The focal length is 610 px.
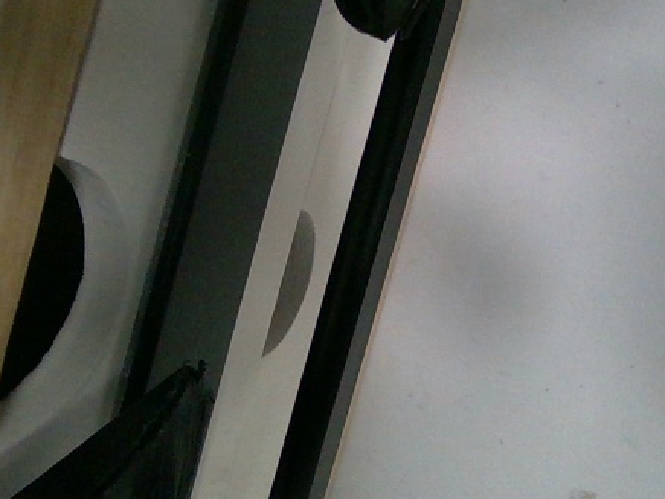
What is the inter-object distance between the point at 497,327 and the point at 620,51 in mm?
121

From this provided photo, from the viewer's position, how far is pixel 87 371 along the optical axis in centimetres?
10.0

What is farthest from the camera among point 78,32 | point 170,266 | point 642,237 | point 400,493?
point 400,493

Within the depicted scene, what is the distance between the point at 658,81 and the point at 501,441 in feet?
0.517

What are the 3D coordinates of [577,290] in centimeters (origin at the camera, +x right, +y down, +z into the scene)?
(9.8, 1.7, 23.6)

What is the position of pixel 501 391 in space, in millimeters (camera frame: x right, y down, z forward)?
(70, 59, 248)

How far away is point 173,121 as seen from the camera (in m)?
0.094

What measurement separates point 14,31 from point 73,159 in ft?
0.057

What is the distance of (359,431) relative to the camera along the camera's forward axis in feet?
0.884

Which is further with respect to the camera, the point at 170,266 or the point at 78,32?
the point at 170,266

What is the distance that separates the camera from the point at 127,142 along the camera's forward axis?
88 millimetres

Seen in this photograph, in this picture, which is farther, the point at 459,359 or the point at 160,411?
the point at 459,359

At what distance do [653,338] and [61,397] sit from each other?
21.0 cm

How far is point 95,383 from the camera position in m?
0.101

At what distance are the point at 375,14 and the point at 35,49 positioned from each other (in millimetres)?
45

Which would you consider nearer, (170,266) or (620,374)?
(170,266)

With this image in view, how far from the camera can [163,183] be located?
0.316ft

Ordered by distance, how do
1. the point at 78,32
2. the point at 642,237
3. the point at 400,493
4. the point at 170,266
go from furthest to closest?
the point at 400,493 → the point at 642,237 → the point at 170,266 → the point at 78,32

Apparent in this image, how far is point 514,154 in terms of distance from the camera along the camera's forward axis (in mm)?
245

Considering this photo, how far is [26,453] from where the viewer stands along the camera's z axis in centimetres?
9.5

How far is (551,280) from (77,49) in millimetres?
206

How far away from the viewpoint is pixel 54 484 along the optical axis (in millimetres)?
74

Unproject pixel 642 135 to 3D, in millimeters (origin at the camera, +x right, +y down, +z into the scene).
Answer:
(121, -45, 226)
